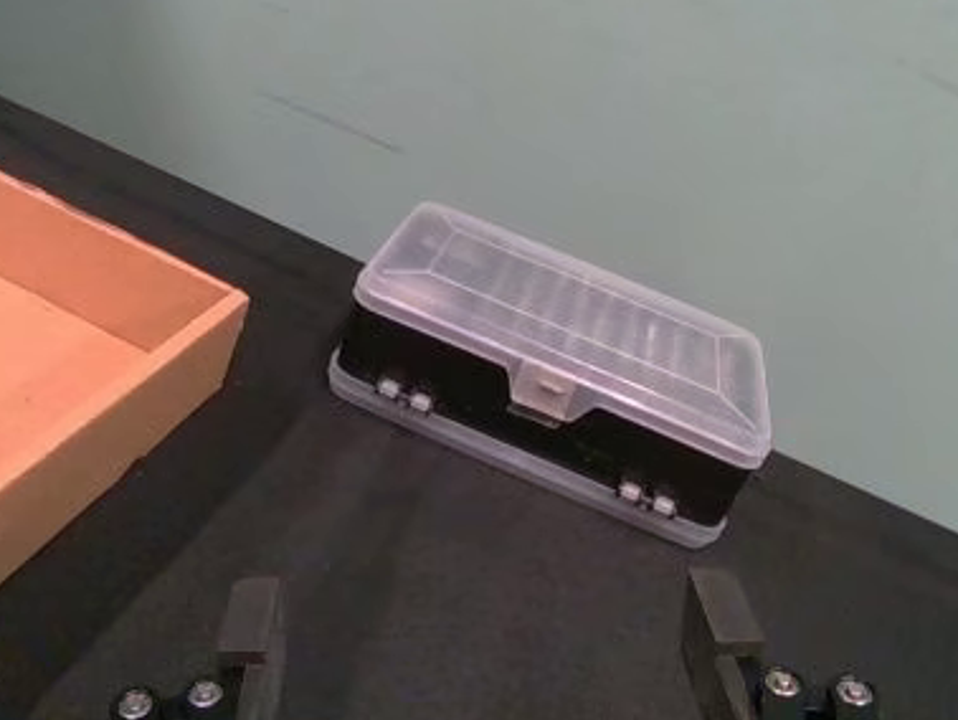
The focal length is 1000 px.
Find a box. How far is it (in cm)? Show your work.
Location: (599, 389)
Edges: (358, 286), (764, 458)
Size in pixels = √((764 − 358)² + (458 − 286)²) = 441 px
Real size ≈ 15.1 cm
Distance from the camera = focal length × real size / size in pixels = 1000 × 15.1 / 441 = 34.2 cm
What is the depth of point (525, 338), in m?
0.351
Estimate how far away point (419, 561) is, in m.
0.309
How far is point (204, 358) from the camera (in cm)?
32.1
